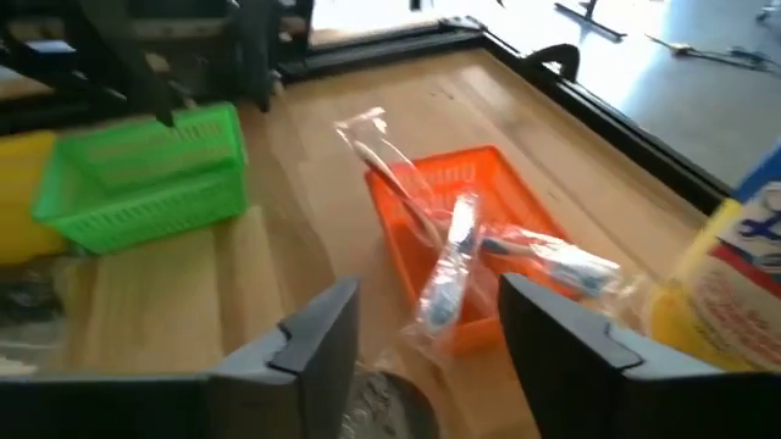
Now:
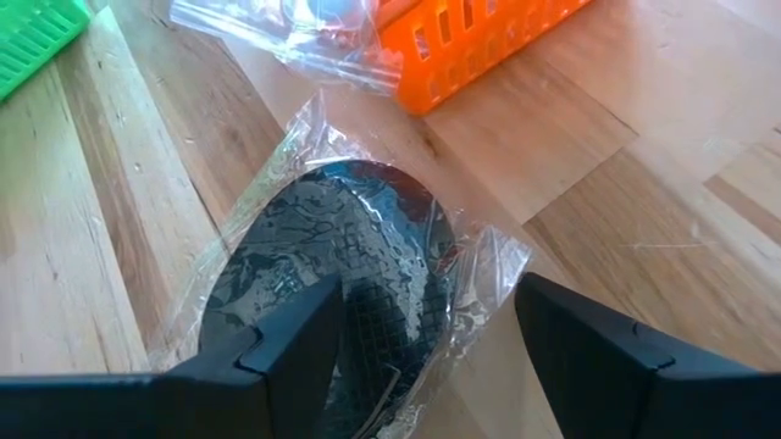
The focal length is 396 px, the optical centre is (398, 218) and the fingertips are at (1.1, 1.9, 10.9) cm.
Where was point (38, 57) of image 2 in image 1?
[203, 221]
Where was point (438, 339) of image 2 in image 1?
out of view
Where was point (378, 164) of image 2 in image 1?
[405, 378]
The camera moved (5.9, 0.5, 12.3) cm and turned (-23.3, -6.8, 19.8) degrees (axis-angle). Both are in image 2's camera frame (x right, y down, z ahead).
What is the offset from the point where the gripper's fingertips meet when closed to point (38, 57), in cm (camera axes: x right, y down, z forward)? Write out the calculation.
Same point in image 1: (203, 221)
Lens distortion: small
Without the rotation = (203, 221) rotated by (23.3, 6.8, -19.8) degrees = (235, 119)
Disparity in x = 235 − 38 = 197 px
Pixels from centre = 235 − 398 = -163 px
Depth = (focal length × move right − pixels from centre × move ahead) ÷ disparity = (396 × 5.9 − (-163) × 12.3) ÷ 197 = (2336.4 − (-2004.9)) ÷ 197 = 4341.3 ÷ 197 = 22.0 cm
Right of the camera ≈ -20.3 cm
Down from the camera ≈ -9.1 cm
Offset = (right, down, depth) − fingertips = (-20.3, -9.1, 22.0) − (1.1, 1.9, 10.9) = (-21.4, -11.0, 11.1) cm
Between the fingers? no
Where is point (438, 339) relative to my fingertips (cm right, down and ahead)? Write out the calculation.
Same point in image 1: out of view, so can't triangulate
Estimated depth ≈ 10.2 cm
Right of the camera = (x − centre x) × depth ÷ focal length = (438 − 398) × 10.2 ÷ 396 = 1.0 cm
Down from the camera = (y − centre y) × depth ÷ focal length = (339 − 218) × 10.2 ÷ 396 = 3.1 cm
Offset = (right, down, depth) − fingertips = (1.0, 3.1, 10.2) − (1.1, 1.9, 10.9) = (-0.1, 1.2, -0.7) cm
Between the fingers? yes
